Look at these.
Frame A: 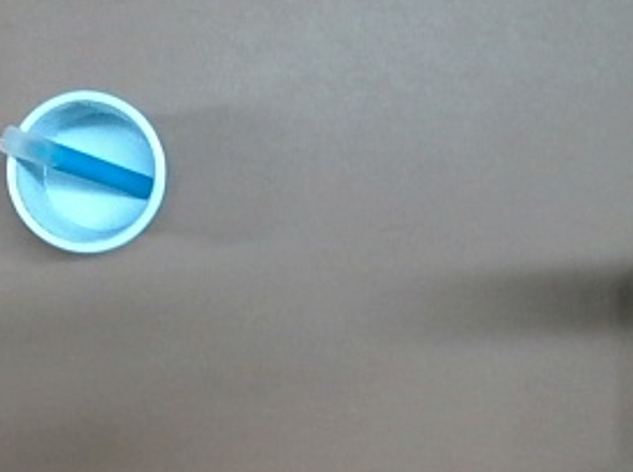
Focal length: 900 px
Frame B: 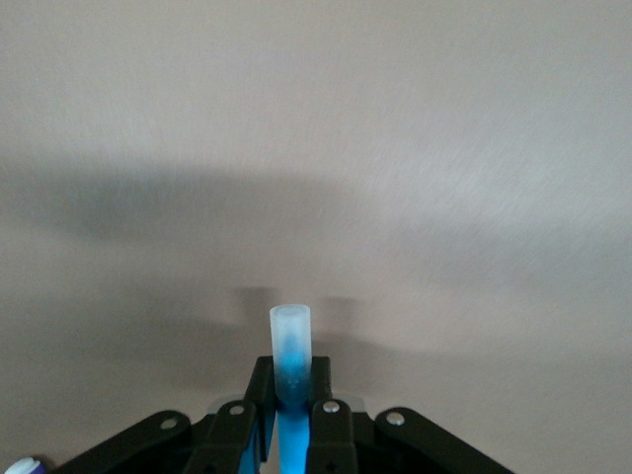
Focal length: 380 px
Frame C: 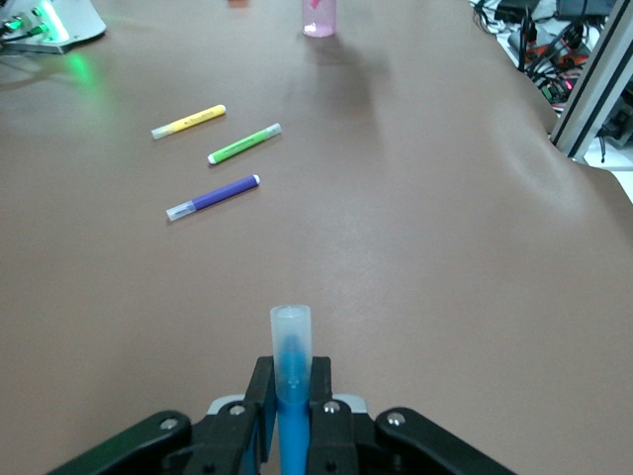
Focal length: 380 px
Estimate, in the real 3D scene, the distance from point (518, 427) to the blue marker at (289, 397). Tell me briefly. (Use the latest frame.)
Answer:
27.0 centimeters
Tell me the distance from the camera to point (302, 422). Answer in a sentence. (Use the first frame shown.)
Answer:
The depth is 62.0 centimeters.
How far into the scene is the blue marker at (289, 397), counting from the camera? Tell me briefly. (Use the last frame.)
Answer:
Depth: 14.5 centimeters.
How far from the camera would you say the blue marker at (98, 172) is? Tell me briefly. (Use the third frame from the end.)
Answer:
About 54.1 centimeters.
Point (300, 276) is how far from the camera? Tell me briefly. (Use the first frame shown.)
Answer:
Depth: 61.1 centimeters.
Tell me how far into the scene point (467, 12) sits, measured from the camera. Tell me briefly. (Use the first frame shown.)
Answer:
Estimated at 60.8 centimeters.
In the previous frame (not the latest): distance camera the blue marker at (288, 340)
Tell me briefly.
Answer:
Estimated at 14.3 centimeters.
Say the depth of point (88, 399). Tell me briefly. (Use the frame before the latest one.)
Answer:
19.1 centimeters.
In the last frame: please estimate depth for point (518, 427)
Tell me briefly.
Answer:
Approximately 32.0 centimeters.
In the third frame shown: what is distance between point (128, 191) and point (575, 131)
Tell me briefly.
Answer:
Just about 63.5 centimeters.
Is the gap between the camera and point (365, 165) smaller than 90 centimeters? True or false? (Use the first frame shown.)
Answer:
True.
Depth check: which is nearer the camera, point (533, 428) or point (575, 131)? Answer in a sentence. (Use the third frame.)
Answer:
It looks like point (533, 428) is nearer.
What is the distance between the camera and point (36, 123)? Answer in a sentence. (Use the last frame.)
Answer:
It's about 67.4 centimeters away.
